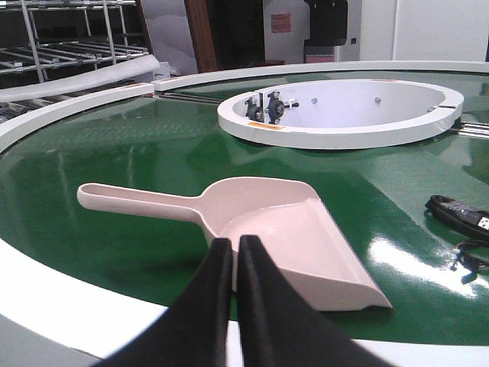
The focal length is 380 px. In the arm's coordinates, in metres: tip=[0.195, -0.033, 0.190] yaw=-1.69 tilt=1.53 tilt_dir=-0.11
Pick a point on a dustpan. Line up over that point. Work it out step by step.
Dustpan: pixel (267, 230)
Going straight down, the gripper lands: below the image
Error right in the image ≈ 0.028 m
Error up in the image ≈ 0.284 m
Image right, in the arm's axes = (cos(yaw), sin(yaw)) = (cos(-1.69), sin(-1.69)) = (-0.119, -0.993)
Image up, in the arm's axes = (-sin(yaw), cos(yaw)) = (0.993, -0.119)
Move = error right * image right + error up * image up = 0.028 * (-0.119, -0.993) + 0.284 * (0.993, -0.119) = (0.279, -0.062) m
Target = tip + move = (0.195, -0.033) + (0.279, -0.062) = (0.474, -0.095) m
Distance to move = sqrt(0.279^2 + (-0.062)^2) = 0.286 m
Already lined up (within 0.02 m)? 0.286 >= 0.02, so no
